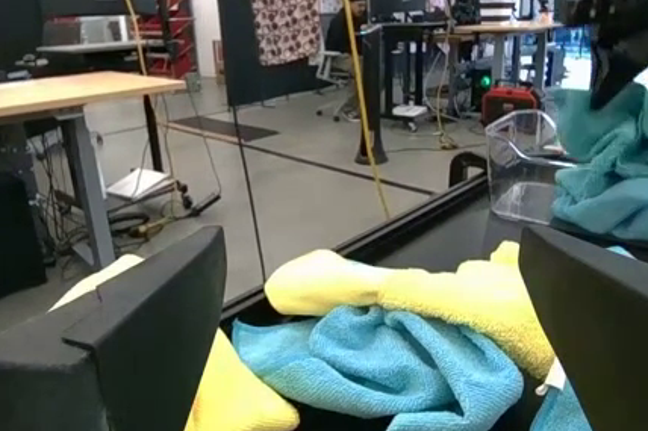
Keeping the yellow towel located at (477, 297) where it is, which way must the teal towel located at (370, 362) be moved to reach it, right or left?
right
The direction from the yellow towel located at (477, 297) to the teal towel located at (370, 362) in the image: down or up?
down
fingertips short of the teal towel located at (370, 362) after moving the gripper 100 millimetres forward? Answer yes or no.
yes
